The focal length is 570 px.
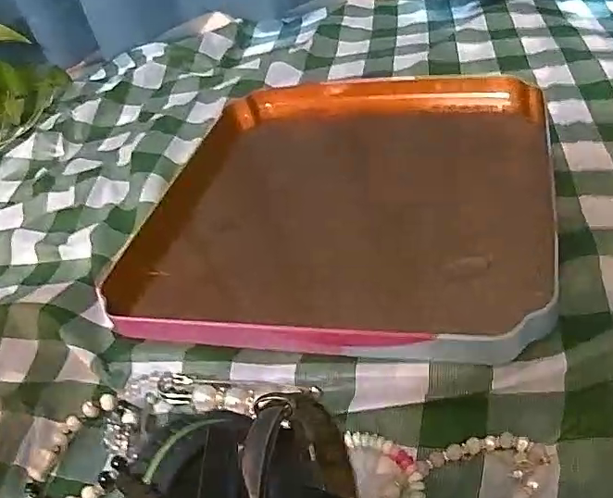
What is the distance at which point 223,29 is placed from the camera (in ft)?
2.03

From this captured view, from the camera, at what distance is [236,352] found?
0.27 metres

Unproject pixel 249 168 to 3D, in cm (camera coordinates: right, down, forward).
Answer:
(-4.2, -6.0, 41.9)

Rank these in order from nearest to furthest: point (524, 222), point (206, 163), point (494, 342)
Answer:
point (494, 342) → point (524, 222) → point (206, 163)

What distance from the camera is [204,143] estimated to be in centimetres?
42.6

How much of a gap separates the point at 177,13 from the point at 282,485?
695 mm

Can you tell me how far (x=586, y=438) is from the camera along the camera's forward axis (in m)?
0.19

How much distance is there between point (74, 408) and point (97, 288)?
0.08 metres

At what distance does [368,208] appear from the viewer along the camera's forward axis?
34.5 centimetres

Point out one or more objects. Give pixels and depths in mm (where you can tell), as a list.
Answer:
- empty tray (436, 338): 232 mm
- dark bangle (313, 442)

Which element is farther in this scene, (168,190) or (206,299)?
(168,190)

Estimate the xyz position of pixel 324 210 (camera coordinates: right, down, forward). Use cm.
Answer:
(1.1, -2.4, 35.5)

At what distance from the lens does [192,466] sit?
0.322 ft

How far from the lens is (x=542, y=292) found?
0.26 m

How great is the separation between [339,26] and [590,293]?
42.4cm

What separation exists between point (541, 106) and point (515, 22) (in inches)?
6.84

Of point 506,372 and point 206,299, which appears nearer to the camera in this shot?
point 506,372

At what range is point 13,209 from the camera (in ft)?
1.52
